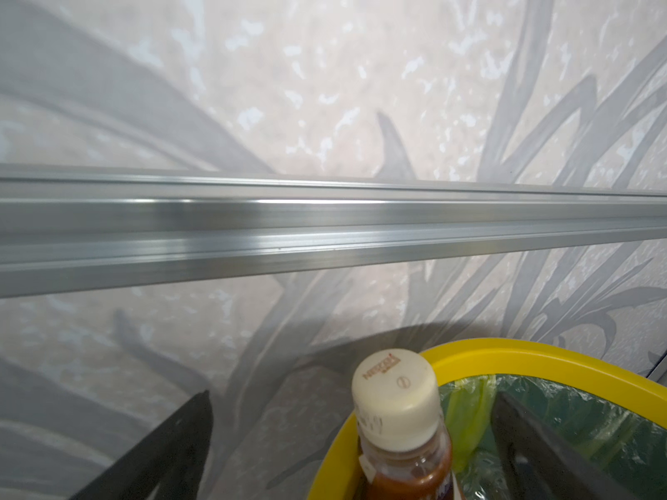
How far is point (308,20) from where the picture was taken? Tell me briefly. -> It's roughly 11.5 cm from the lens.
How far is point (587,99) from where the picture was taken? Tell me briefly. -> It's roughly 17.9 cm from the lens.
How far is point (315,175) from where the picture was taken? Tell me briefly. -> It's roughly 14.5 cm from the lens.
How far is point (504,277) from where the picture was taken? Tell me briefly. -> It's roughly 23.9 cm from the lens.
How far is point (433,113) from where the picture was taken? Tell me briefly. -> It's roughly 14.9 cm from the lens.
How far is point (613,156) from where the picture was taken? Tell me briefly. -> It's roughly 21.2 cm from the lens.
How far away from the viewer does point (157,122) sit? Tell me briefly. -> 11.5 cm.
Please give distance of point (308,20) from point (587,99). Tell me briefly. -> Just about 19.3 cm.
